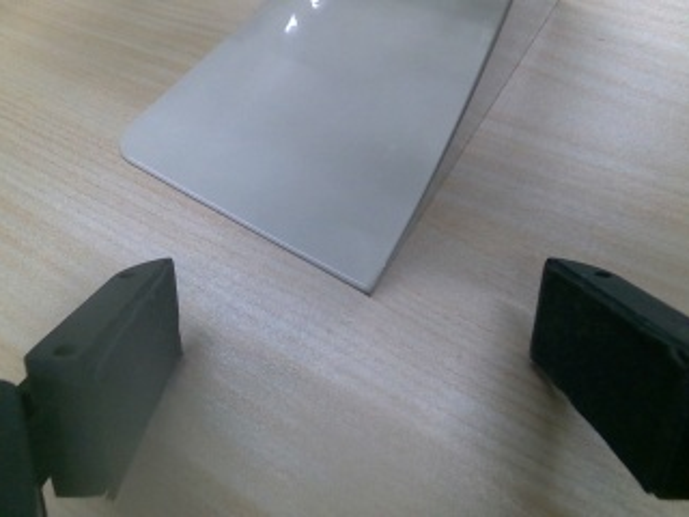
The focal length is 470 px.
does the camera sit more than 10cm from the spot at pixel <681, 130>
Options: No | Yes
Yes
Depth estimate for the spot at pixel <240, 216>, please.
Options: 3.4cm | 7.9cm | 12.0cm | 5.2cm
12.0cm
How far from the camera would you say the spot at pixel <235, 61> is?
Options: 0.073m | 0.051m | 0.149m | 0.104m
0.149m
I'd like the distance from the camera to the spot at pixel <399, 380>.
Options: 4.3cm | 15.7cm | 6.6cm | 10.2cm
10.2cm
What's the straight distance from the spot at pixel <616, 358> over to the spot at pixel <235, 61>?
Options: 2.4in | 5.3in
5.3in
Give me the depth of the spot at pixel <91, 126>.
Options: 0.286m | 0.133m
0.133m
